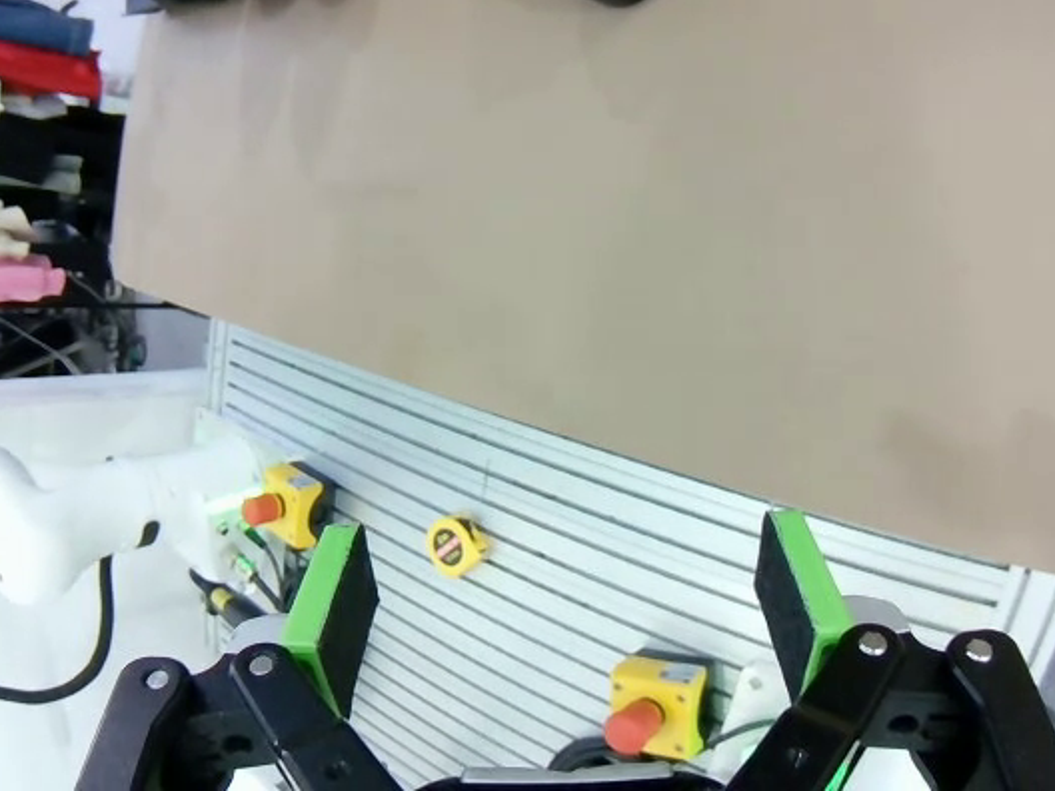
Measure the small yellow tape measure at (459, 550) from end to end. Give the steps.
Actual size ≈ 5.8 cm
Edges: (439, 519), (471, 568)
Size in pixels = sqrt((471 - 439)^2 + (568 - 519)^2) = 59 px
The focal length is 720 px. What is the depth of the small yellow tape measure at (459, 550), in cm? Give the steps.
Depth = focal length * actual size / size in pixels = 720 * 5.8 / 59 = 70.8 cm
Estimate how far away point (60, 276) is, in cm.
152.1
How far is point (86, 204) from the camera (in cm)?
163.7
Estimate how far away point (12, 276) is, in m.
1.412
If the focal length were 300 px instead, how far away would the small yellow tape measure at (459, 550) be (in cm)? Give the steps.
Depth = focal length * actual size / size in pixels = 300 * 5.8 / 59 = 29.5 cm
